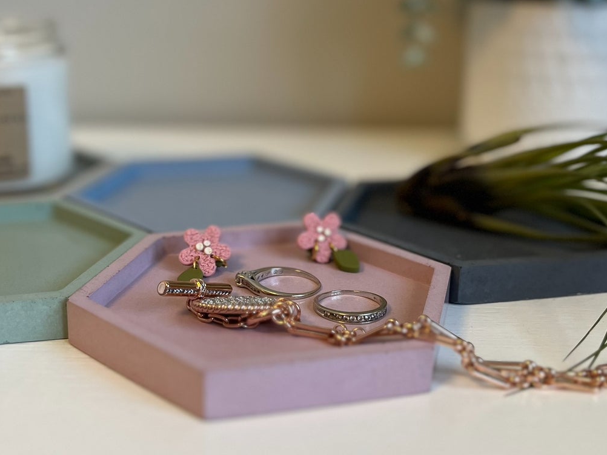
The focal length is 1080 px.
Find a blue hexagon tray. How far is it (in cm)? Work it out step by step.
Pixel: (209, 194)
Edges: (68, 195), (344, 188)
Size in the image = sqrt((344 - 68)^2 + (195 - 188)^2) = 276 px
Physical size: about 10.1 cm
Distance from the camera = focal length * physical size / size in the image = 1080 * 10.1 / 276 = 39.5 cm
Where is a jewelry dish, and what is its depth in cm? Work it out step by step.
Pixel: (254, 354)
Edges: (69, 328), (439, 318)
Size in the image = sqrt((439 - 69)^2 + (328 - 318)^2) = 370 px
Physical size: about 9.3 cm
Distance from the camera = focal length * physical size / size in the image = 1080 * 9.3 / 370 = 27.1 cm
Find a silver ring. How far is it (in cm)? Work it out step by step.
Pixel: (274, 272)
Edges: (235, 278), (320, 285)
Size in the image = sqrt((320 - 235)^2 + (285 - 278)^2) = 85 px
Physical size: about 2.4 cm
Distance from the camera = focal length * physical size / size in the image = 1080 * 2.4 / 85 = 30.5 cm
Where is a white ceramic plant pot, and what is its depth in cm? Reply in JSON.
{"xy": [550, 66], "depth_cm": 42.4}
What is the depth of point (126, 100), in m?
0.506
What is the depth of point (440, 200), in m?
0.350
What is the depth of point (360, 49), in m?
0.503
